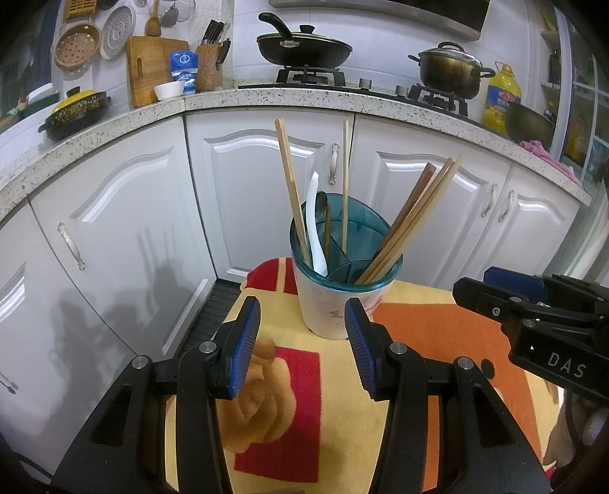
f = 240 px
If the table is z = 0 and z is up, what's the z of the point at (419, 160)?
131mm

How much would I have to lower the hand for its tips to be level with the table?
158mm

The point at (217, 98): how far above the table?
246mm

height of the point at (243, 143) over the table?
118mm

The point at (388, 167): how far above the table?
95mm

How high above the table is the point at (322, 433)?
0mm

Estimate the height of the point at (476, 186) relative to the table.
106mm

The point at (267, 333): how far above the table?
0mm

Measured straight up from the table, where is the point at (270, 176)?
27mm

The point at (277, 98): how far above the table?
238mm

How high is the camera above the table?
268mm

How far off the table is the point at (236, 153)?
91mm

